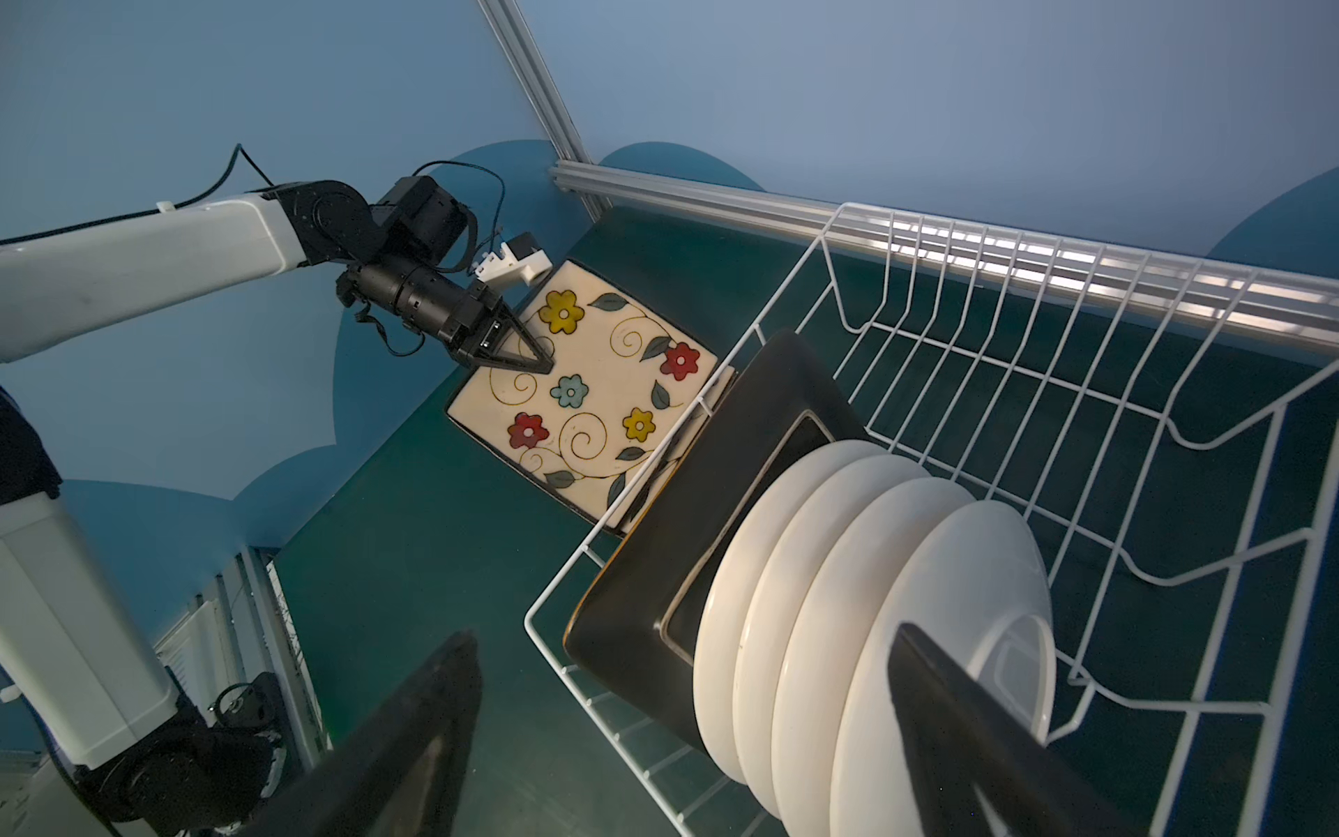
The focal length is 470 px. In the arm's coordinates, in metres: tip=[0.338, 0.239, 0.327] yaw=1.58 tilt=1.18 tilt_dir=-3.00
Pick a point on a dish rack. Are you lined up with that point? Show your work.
Dish rack: at (946, 376)
Going straight down, the gripper lands at: (783, 742)
Offset right in the image ≈ 0.170 m
Offset up in the image ≈ 0.269 m
Image right, in the arm's axes = (cos(yaw), sin(yaw)) = (cos(1.58), sin(1.58)) = (-0.009, 1.000)
Image up, in the arm's axes = (-sin(yaw), cos(yaw)) = (-1.000, -0.009)
Move = offset right × image right + offset up × image up = 0.170 × (-0.009, 1.000) + 0.269 × (-1.000, -0.009) = (-0.271, 0.168) m
New position = tip + move = (0.338, 0.239) + (-0.271, 0.168) = (0.067, 0.407) m
Distance to move = √((-0.271)² + 0.168²) = 0.319 m
Lined up (within 0.02 m)? 0.319 ≥ 0.02, so no
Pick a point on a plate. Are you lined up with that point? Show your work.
Plate: at (867, 478)
Going straight down, the gripper lands at: (783, 742)
Offset right in the image ≈ 0.062 m
Offset up in the image ≈ 0.104 m
Image right, in the arm's axes = (cos(yaw), sin(yaw)) = (cos(1.58), sin(1.58)) = (-0.009, 1.000)
Image up, in the arm's axes = (-sin(yaw), cos(yaw)) = (-1.000, -0.009)
Move = offset right × image right + offset up × image up = 0.062 × (-0.009, 1.000) + 0.104 × (-1.000, -0.009) = (-0.105, 0.061) m
New position = tip + move = (0.338, 0.239) + (-0.105, 0.061) = (0.233, 0.300) m
Distance to move = √((-0.105)² + 0.061²) = 0.121 m
Lined up (within 0.02 m)? 0.121 ≥ 0.02, so no
